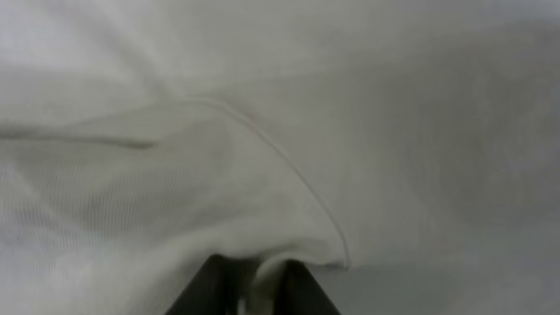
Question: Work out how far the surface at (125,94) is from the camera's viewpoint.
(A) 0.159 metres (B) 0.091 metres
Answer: B

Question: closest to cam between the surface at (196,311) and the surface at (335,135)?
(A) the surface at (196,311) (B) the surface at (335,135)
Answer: A

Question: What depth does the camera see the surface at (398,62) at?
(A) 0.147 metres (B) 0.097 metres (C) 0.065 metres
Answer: B

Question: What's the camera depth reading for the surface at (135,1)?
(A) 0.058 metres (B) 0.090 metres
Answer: B

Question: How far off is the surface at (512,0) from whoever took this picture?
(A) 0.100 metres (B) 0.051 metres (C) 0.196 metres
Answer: A

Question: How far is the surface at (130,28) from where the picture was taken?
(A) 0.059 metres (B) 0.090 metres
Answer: B

